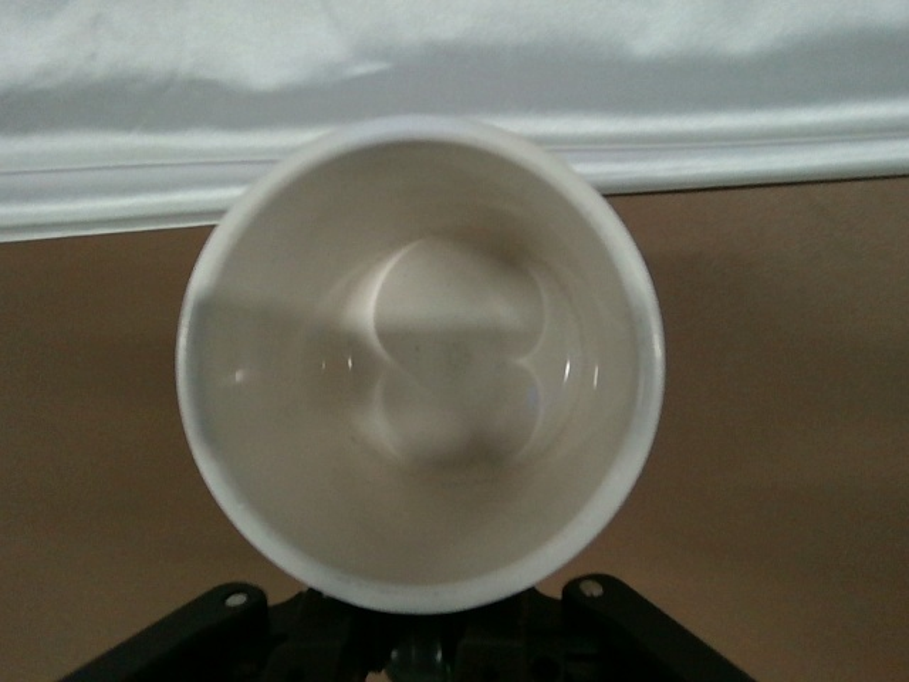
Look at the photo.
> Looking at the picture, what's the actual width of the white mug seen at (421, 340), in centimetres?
8.9
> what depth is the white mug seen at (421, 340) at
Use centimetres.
17.7
